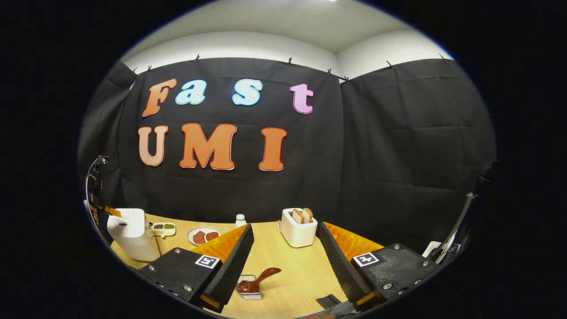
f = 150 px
What distance separates the surface at [258, 109] from the camera?
A. 43.4 centimeters
B. 86.2 centimeters
C. 21.8 centimeters
D. 171.4 centimeters
B. 86.2 centimeters
what's the real distance the surface at [279, 198] to the surface at [232, 75]
A. 55.3 centimeters
B. 105.0 centimeters
B. 105.0 centimeters
Camera-to-surface at [232, 75] range?
A. 77.9 centimeters
B. 255.0 centimeters
C. 43.0 centimeters
D. 140.9 centimeters
A. 77.9 centimeters
How long would a straight line from the surface at [399, 108] to the surface at [258, 109] be?
A. 92.1 centimeters
B. 583.1 centimeters
C. 170.4 centimeters
D. 315.2 centimeters
A. 92.1 centimeters
If I'm looking through this camera, how far away is the surface at [251, 193]?
A. 273.3 centimeters
B. 51.0 centimeters
C. 156.1 centimeters
D. 89.2 centimeters
D. 89.2 centimeters
Estimate depth: the surface at [399, 108].
A. 42.4 centimeters
B. 60.5 centimeters
B. 60.5 centimeters
Is the surface at [279, 198] more than 72 centimeters from where the picture was taken?
A. Yes
B. No
A. Yes
What's the z-distance of the surface at [375, 162] from the camera?
A. 470.8 centimeters
B. 79.2 centimeters
C. 259.9 centimeters
D. 143.4 centimeters
B. 79.2 centimeters
